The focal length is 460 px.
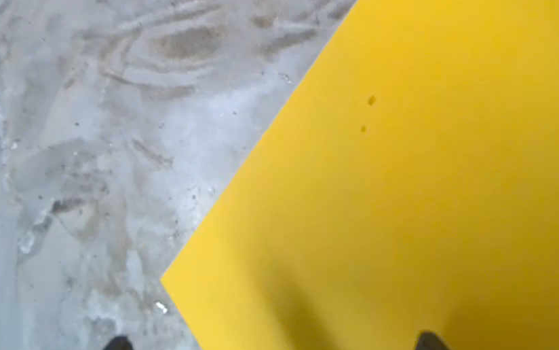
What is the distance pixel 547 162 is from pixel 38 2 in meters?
0.182

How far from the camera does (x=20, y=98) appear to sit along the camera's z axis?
179 millimetres

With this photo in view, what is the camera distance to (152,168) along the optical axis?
0.152 meters

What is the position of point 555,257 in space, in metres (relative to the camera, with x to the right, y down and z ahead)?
(0.058, 0.015, 0.101)

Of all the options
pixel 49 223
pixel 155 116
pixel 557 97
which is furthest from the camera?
pixel 49 223

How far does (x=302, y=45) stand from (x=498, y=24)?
51 mm

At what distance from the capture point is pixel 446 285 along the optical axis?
11.1cm

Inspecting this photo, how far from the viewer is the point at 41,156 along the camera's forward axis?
17.5 cm

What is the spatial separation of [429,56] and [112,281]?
12.2cm

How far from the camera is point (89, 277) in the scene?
0.166 m

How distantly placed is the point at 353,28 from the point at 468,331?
0.237 feet

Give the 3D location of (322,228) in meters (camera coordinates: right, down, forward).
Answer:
(0.011, 0.012, 0.125)

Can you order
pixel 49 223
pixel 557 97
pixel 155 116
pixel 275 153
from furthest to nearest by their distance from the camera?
pixel 49 223
pixel 155 116
pixel 275 153
pixel 557 97

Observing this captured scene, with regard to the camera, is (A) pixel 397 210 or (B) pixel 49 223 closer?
(A) pixel 397 210

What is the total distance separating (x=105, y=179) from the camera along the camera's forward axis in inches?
6.35

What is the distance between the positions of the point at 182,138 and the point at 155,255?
0.120ft

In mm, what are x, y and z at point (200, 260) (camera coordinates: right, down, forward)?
(-24, 22, 141)

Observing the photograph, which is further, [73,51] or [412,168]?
[73,51]

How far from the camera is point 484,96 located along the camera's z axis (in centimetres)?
10.4

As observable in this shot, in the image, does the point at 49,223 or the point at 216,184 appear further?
the point at 49,223

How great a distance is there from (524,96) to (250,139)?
7.3 cm

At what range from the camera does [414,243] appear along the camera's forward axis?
11.4 centimetres

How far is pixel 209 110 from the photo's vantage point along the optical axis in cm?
14.2
